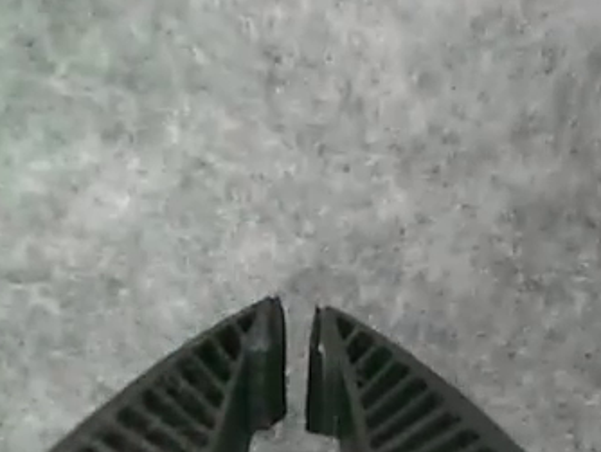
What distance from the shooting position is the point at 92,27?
13.5 centimetres

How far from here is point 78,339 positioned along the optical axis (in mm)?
134

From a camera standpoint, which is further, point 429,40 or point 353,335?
point 429,40

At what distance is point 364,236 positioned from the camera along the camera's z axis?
139 mm

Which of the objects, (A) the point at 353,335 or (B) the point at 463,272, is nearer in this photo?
(A) the point at 353,335

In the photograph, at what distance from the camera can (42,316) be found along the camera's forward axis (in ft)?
0.437

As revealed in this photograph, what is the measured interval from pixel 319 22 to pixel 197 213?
1.54 inches

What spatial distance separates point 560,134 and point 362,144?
3.7 centimetres

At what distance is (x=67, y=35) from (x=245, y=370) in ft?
0.206

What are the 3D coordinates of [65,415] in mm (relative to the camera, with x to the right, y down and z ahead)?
(-37, 30, 133)

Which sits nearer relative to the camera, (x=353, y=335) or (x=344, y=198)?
(x=353, y=335)

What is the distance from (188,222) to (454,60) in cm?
5.5

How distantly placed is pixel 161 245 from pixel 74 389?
0.086 feet

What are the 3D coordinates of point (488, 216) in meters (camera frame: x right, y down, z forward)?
(0.033, -0.002, 0.142)

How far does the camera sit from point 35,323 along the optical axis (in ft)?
0.436

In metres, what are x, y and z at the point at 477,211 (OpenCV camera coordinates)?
(0.031, -0.003, 0.141)

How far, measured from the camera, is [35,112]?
0.134 metres

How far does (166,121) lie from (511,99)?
0.061m

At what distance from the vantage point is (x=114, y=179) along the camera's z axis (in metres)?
0.135

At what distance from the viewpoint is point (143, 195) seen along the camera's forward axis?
0.444ft

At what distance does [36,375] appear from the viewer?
5.23 inches
